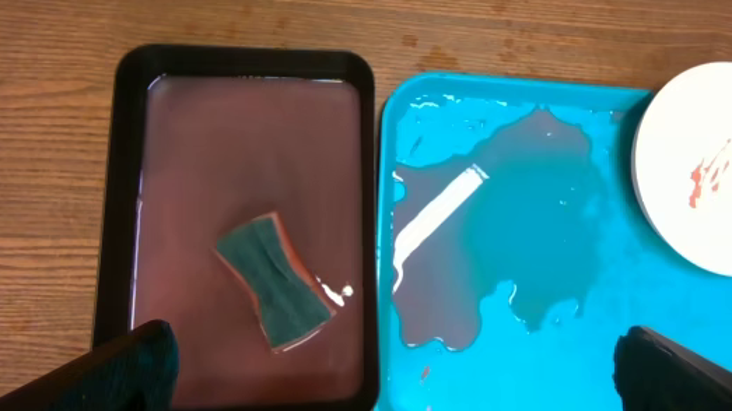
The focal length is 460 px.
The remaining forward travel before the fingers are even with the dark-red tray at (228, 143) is 0.27 m.
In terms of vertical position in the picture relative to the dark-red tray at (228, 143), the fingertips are further down.
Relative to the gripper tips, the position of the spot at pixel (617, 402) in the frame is lower.
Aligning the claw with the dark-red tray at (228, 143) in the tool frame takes 0.13 m to the left and 0.06 m down.
